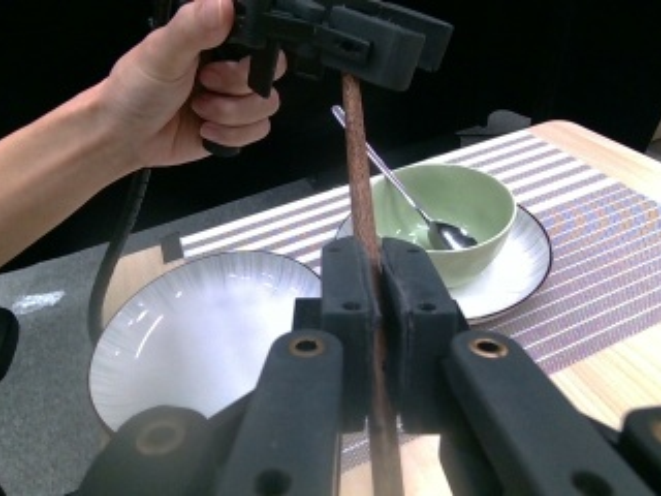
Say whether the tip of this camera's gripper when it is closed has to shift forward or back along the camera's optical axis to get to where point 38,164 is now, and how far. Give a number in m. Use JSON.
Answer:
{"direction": "forward", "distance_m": 0.143}

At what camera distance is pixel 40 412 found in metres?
1.110

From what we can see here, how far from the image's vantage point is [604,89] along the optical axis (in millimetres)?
1343

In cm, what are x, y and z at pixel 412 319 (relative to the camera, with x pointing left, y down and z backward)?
(-1.4, 1.2, -7.5)

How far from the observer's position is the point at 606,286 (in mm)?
366

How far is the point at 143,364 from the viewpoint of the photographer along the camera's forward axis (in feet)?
1.095

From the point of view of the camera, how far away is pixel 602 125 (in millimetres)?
1397

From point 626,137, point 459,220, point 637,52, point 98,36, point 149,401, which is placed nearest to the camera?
point 149,401

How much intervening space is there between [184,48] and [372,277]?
172 mm

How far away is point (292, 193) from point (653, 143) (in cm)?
141.8

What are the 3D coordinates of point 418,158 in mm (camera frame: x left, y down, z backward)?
(-330, -339, -1693)

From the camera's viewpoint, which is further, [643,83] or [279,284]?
[643,83]

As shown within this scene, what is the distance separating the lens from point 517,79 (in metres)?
1.640

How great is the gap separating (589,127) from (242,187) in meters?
1.136

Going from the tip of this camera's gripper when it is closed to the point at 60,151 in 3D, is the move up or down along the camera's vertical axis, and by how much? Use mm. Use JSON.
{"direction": "up", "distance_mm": 61}

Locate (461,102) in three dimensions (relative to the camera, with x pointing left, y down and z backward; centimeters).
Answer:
(-47.8, -53.1, -163.3)

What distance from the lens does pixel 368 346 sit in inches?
3.03

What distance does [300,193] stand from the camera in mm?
1524

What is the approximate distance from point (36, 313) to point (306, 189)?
941 mm

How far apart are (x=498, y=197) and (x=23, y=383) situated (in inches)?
52.04

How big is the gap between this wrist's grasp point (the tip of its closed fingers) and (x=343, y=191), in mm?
417

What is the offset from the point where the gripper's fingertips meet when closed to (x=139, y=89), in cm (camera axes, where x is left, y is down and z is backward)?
(10.8, -8.9, -12.1)

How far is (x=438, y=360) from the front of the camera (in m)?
0.075

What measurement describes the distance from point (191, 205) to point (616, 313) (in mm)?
1231

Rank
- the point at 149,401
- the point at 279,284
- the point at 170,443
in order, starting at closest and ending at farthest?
the point at 170,443, the point at 149,401, the point at 279,284

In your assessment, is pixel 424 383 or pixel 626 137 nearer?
pixel 424 383
